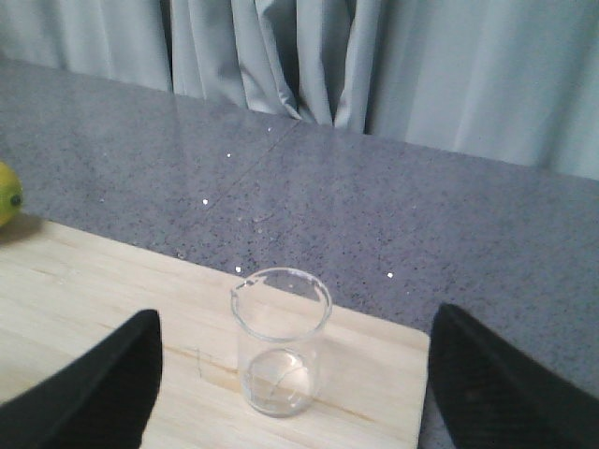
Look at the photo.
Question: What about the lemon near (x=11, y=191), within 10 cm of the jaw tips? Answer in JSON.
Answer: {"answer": false}

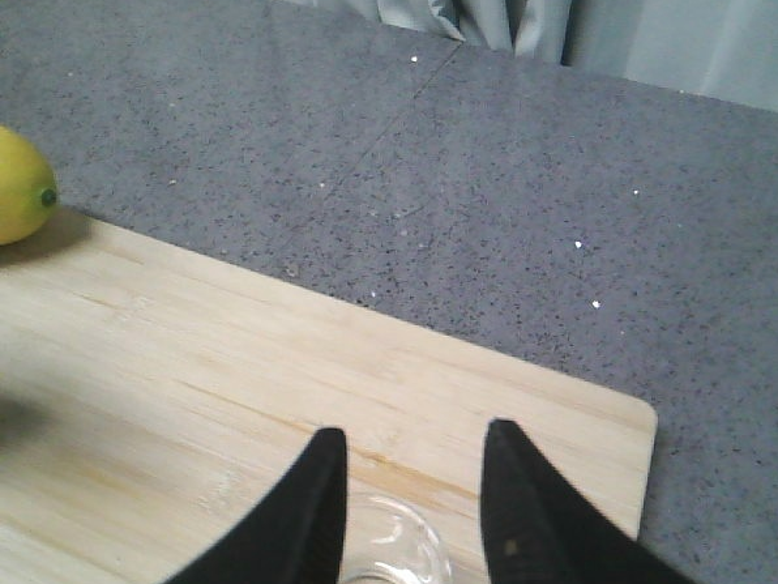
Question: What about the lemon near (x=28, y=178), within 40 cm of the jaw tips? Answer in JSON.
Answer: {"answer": true}

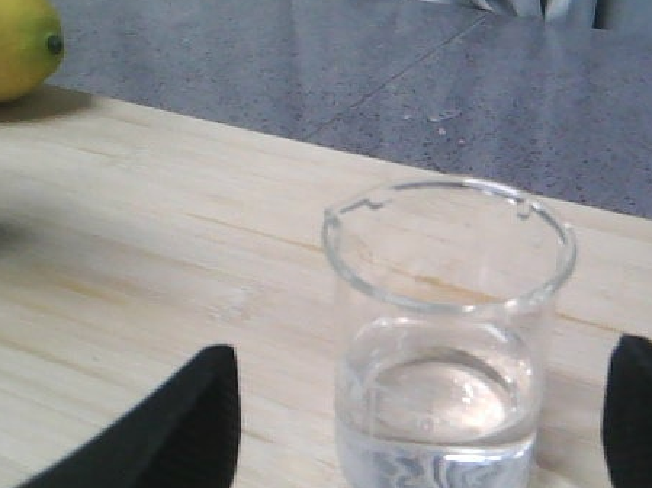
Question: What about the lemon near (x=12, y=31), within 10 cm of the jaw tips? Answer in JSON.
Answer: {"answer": false}

